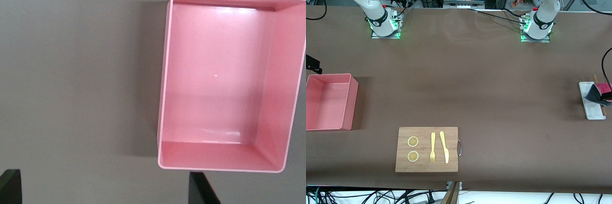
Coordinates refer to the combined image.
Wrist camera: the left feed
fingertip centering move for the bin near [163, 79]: 8.5 cm right, 0.3 cm up
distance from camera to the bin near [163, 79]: 54.8 cm
